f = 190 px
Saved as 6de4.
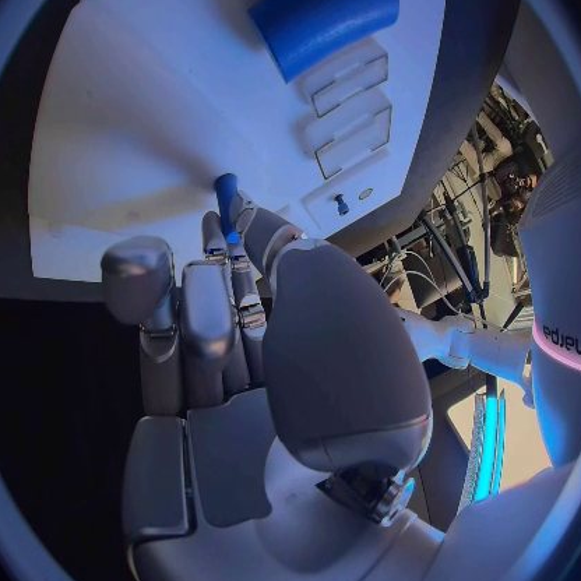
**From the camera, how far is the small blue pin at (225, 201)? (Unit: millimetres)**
117 mm.

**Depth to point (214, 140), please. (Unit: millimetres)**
103 mm.

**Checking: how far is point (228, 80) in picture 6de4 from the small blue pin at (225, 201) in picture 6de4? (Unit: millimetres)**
63 mm.

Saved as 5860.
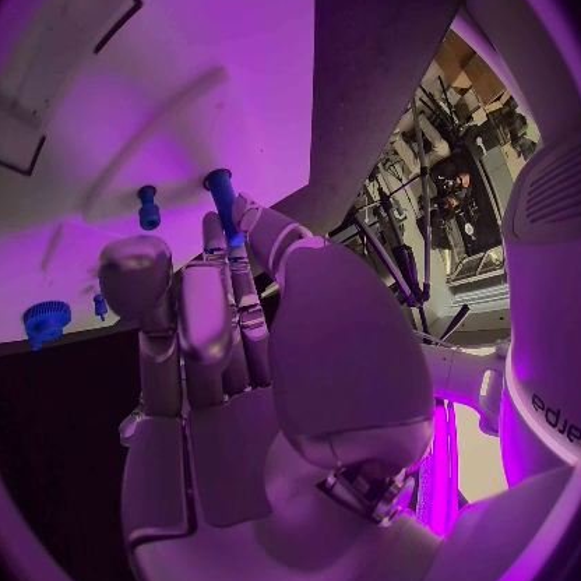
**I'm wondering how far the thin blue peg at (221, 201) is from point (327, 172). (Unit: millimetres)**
168 mm.

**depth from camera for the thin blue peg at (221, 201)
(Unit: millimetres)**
115 mm.

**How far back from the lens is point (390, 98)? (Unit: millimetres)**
136 mm.

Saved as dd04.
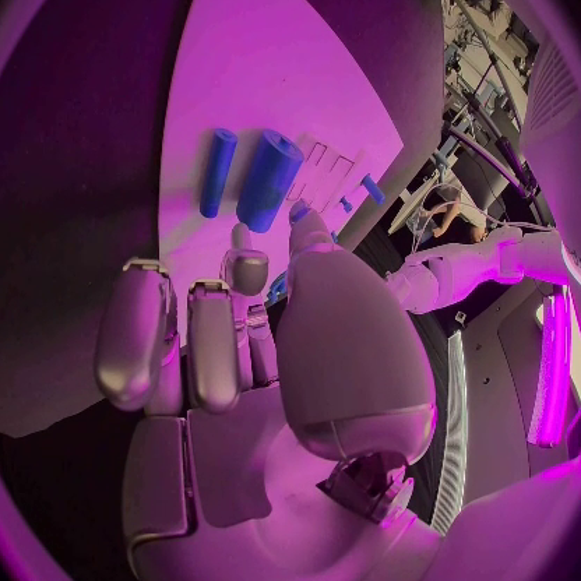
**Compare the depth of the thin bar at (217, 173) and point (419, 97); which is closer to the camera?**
The thin bar at (217, 173).

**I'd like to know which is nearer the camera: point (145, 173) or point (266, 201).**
Point (145, 173).

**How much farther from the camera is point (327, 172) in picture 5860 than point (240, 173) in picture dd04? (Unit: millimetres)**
98 mm.

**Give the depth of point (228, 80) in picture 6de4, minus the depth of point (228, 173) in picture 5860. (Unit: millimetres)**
-49 mm.

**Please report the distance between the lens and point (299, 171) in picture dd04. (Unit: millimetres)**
157 mm.

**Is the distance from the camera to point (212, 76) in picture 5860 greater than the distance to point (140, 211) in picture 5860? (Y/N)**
N.

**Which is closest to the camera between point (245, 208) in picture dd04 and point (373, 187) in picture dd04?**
Point (245, 208) in picture dd04.

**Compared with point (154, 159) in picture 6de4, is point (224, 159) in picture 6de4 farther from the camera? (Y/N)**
Y.

